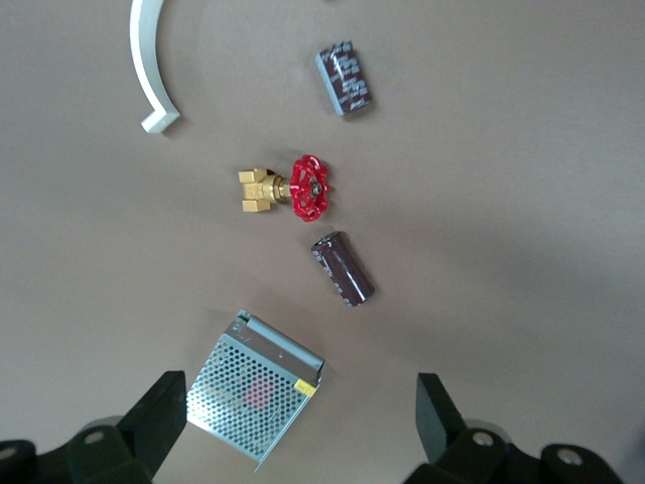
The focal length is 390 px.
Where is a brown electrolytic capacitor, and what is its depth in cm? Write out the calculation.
Location: (330, 251)
Opposite edges: (324, 237), (362, 303)
Span in pixels = √((362 − 324)² + (303 − 237)²) = 76 px
Actual span ≈ 6.5 cm
Distance from the camera = focal length × actual span ÷ span in pixels = 390 × 6.5 ÷ 76 = 33.4 cm
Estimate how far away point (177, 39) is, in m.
0.319
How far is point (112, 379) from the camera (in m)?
0.432
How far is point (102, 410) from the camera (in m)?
0.447
